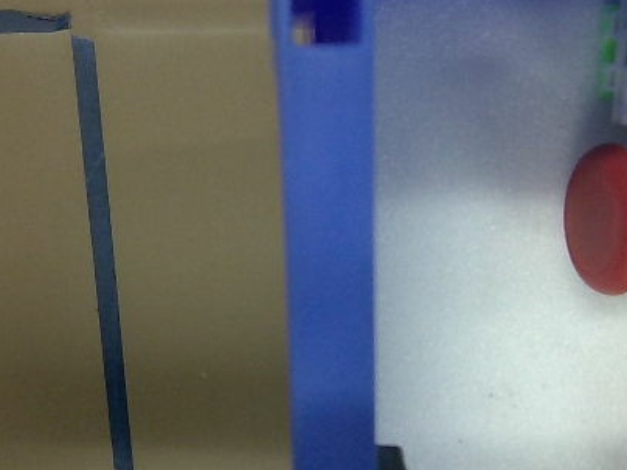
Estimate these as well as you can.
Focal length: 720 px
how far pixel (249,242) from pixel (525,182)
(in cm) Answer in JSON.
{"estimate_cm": 13.1}

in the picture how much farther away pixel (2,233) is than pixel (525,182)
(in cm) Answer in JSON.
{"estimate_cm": 6.6}

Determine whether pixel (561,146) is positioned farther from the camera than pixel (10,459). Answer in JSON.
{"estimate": false}

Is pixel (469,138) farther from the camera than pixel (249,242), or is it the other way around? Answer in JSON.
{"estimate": "pixel (249,242)"}

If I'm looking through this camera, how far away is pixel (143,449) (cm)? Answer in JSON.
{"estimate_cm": 37.0}

